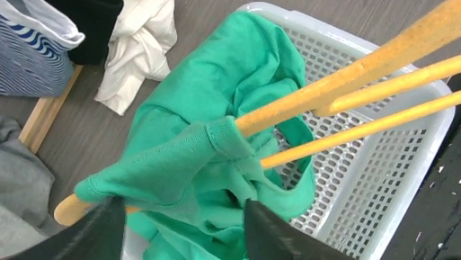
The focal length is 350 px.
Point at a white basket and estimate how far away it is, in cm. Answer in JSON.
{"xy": [368, 177], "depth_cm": 43.7}
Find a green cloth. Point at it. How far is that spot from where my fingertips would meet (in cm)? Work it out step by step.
Where the fingertips would meet: at (183, 204), depth ≈ 14.9 cm
Green cloth: at (187, 168), depth ≈ 12.4 cm
Forward = object depth - fingertip depth = 12.4 - 14.9 = -2.5 cm
Right of the fingertips ≈ 0.2 cm
Down from the fingertips ≈ -1.6 cm
Total distance = √(forward² + right² + down²) = √((-2.5)² + 0.2² + (-1.6)²) = 3.0 cm
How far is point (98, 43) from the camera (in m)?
0.37
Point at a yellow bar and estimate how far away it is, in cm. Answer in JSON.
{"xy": [453, 100], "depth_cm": 17.1}
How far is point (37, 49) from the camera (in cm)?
26.3
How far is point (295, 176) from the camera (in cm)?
48.0
